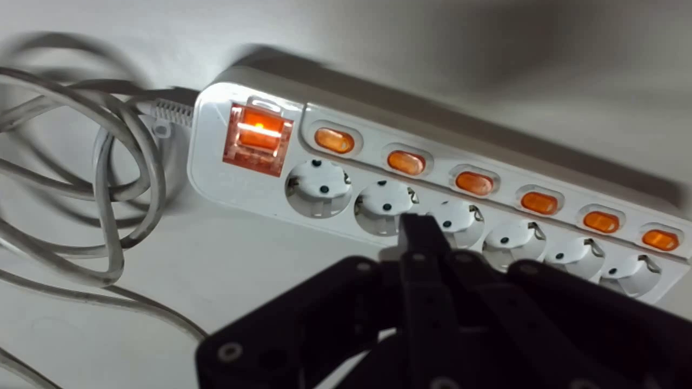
Compute the depth of the larger lit red switch at 258,139 in camera coordinates. Measure in cm. Roughly is fine.
21 cm
Depth estimate for the spot at 104,165, please. Measure in cm. Roughly is fine.
26 cm
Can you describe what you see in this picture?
A white power strip with six sockets and orange-red switches lies on a pale surface beside its coiled cable, with a dark gripper in front at the bottom.
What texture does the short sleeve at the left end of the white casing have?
Ribbed
What distance is the spot at 661,71 from the camera at, in cm? Roughly is fine.
23 cm
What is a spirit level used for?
A spirit level is used to check whether a surface is perfectly horizontal or vertical.
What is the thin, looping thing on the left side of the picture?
A grey power cable
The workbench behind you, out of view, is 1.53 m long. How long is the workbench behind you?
The workbench behind me is 1.53 m long.
